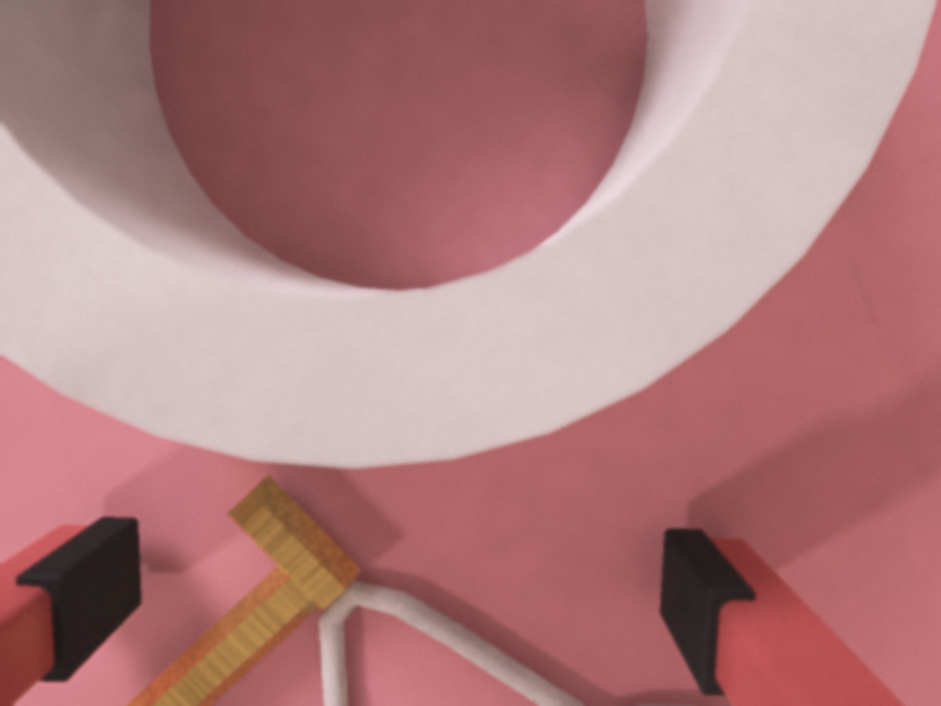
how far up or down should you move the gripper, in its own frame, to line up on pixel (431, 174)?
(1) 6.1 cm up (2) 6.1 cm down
(1)
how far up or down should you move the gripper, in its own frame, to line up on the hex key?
0.5 cm down.
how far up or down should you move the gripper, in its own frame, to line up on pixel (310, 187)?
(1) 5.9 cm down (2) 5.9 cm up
(2)
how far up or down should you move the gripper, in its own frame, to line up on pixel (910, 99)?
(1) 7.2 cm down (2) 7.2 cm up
(2)
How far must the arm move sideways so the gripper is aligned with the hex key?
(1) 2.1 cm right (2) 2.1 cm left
(2)
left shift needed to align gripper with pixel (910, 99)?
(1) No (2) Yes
(1)
